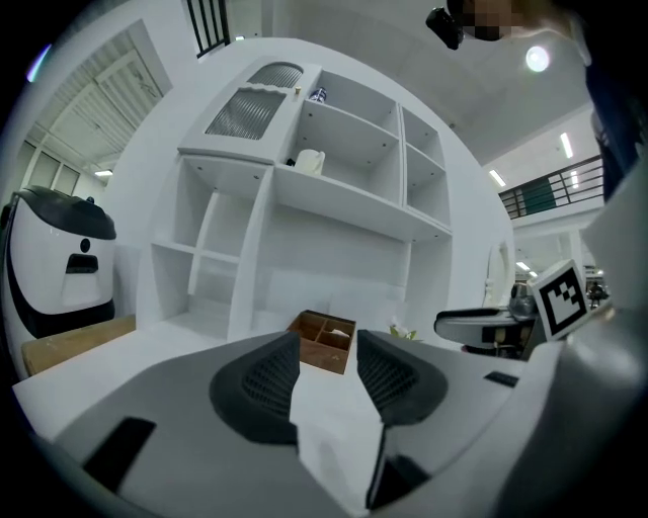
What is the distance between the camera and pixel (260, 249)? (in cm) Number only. 45.2
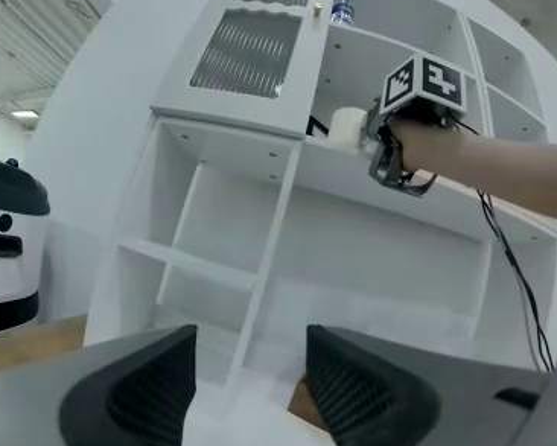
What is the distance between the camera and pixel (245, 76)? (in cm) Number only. 38.4
